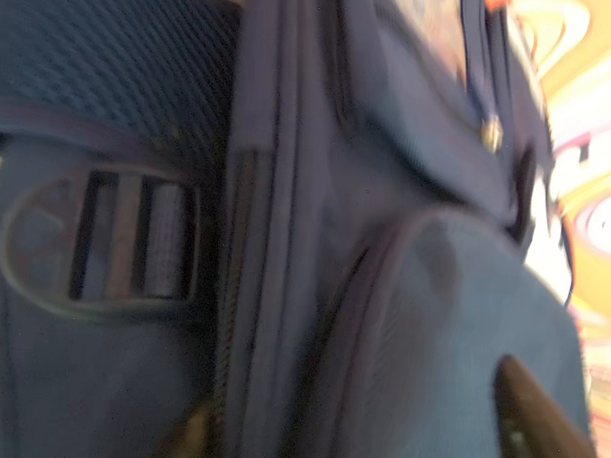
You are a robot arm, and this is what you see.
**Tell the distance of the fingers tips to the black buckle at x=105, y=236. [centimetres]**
6.8 cm

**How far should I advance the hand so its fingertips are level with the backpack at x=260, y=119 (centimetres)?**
2.3 cm

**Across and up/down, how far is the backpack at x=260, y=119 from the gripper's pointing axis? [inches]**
0.9 in to the left, then 2.4 in up

